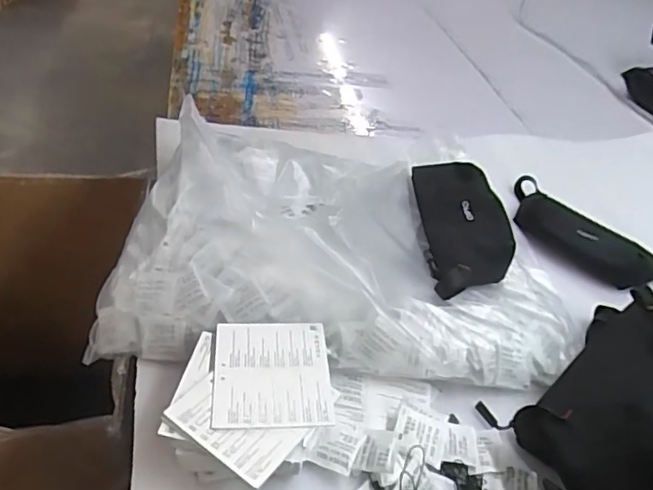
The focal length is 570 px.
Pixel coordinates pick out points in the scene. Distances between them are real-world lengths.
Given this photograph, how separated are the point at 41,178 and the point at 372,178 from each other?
0.602 m

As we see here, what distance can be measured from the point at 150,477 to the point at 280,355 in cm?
13.0

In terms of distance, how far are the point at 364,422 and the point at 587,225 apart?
0.424 meters

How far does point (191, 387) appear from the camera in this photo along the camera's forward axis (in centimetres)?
43.1

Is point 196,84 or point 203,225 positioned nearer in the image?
point 203,225

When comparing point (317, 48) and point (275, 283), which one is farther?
point (317, 48)

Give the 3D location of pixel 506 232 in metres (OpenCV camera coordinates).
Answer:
(0.186, -0.013, 0.591)

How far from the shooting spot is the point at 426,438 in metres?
0.464

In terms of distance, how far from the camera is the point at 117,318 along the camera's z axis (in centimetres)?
50.2

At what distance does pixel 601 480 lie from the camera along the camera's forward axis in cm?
38.8

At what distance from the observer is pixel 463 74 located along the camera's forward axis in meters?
1.091

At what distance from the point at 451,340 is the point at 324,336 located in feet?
0.378

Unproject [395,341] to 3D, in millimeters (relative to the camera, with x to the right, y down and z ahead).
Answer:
(59, 84, 496)

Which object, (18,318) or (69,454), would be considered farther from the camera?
(18,318)

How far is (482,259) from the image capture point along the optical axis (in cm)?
57.3

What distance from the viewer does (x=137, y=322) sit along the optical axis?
49.4 cm

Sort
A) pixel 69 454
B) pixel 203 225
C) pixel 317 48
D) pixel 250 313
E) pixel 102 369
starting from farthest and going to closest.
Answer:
1. pixel 317 48
2. pixel 102 369
3. pixel 69 454
4. pixel 203 225
5. pixel 250 313

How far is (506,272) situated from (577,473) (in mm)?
251

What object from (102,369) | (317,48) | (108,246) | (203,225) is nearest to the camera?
(203,225)

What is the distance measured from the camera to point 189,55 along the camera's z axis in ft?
3.335

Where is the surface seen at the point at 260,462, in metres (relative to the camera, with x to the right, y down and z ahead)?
(-0.045, 0.148, 0.390)

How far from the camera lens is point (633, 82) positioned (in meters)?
1.133

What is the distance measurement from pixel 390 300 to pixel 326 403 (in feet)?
0.403
